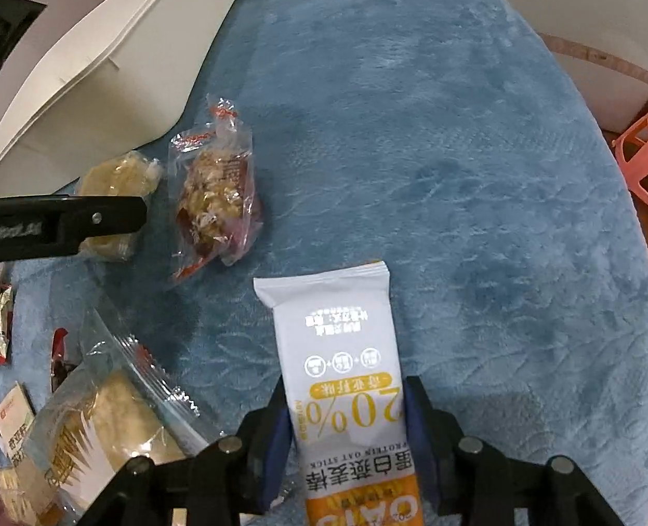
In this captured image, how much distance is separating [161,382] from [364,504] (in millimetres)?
98

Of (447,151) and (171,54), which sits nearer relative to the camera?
(447,151)

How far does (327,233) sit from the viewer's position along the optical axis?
14.2 centimetres

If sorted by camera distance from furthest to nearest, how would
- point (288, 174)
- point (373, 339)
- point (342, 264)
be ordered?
point (288, 174) > point (342, 264) > point (373, 339)

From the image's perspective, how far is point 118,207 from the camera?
12.1 centimetres

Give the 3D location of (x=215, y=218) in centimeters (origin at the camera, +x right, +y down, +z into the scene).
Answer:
(-4.4, -1.9, 12.5)

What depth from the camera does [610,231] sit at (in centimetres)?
10.9

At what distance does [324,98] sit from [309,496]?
0.628 ft

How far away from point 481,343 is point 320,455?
75mm

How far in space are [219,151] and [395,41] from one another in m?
0.138

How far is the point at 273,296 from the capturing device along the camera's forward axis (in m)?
0.110

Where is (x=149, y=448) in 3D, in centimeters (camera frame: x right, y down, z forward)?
(-7.9, 7.7, 10.6)

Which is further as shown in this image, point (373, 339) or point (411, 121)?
point (411, 121)

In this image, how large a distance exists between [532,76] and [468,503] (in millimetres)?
220

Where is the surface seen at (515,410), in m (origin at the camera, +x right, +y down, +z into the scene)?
(0.077, 0.058, 0.101)

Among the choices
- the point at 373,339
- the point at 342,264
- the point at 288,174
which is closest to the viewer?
the point at 373,339

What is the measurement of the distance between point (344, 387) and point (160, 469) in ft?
0.208

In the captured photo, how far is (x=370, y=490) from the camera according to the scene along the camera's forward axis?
8.5cm

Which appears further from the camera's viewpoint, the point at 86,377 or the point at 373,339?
the point at 86,377

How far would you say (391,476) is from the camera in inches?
3.45

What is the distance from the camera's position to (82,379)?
145mm

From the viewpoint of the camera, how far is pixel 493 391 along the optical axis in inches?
4.17

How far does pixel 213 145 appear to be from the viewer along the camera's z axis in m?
0.148
